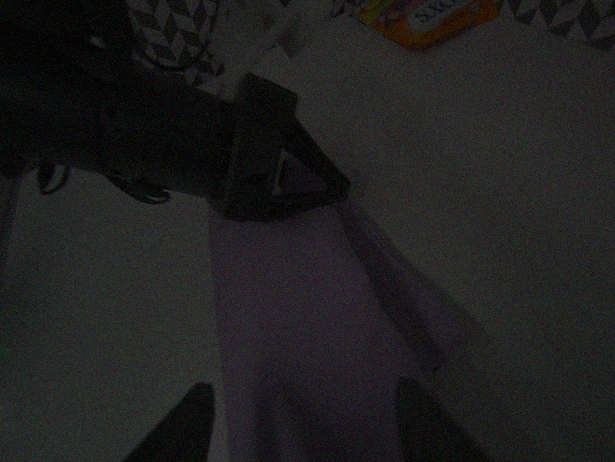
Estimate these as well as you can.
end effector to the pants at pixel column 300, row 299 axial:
5.9 cm.
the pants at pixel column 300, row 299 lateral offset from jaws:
Right 0.8 cm.
